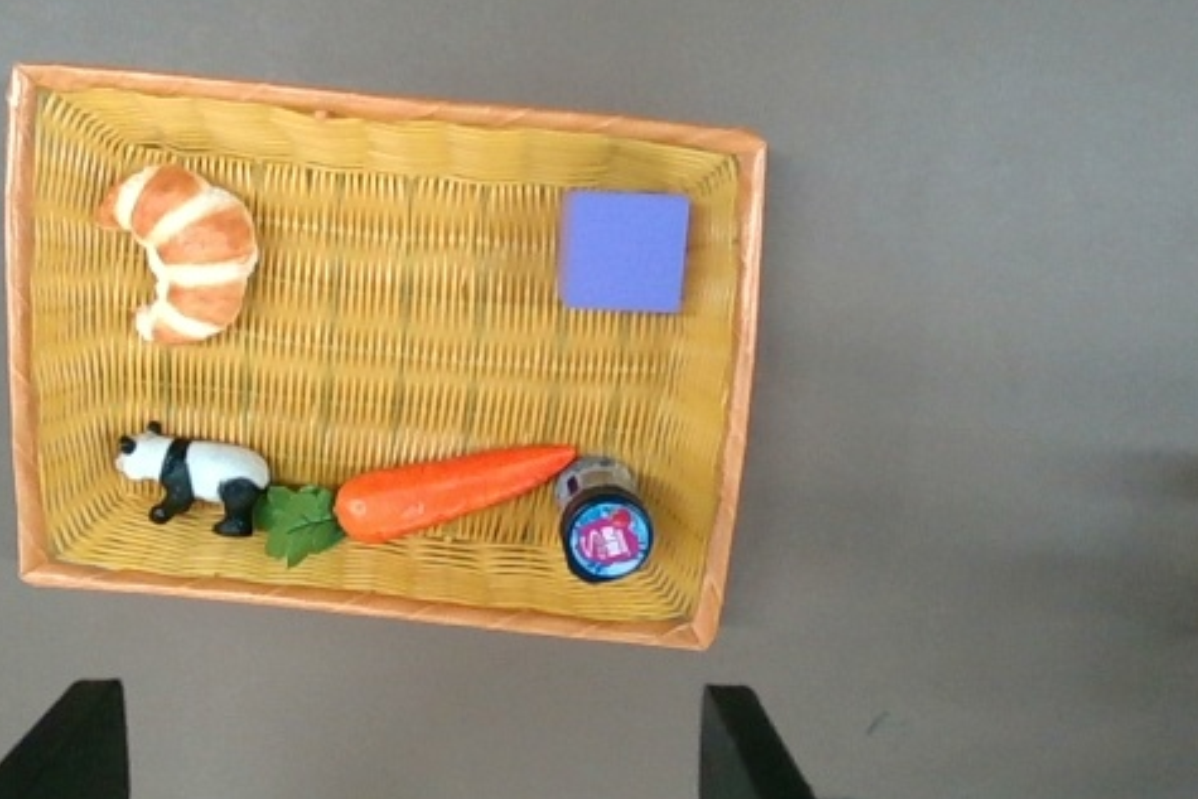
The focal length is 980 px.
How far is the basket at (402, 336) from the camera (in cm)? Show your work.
Actual size ≈ 39.9 cm
Edge pixels: (12, 322), (747, 391)
Size in pixels = √((747 - 12)² + (391 - 322)²) = 738 px
Depth = focal length · actual size / size in pixels = 980 · 39.9 / 738 = 53.0 cm
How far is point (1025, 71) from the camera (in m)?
0.558
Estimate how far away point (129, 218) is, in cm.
53.6
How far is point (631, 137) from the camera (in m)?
0.509
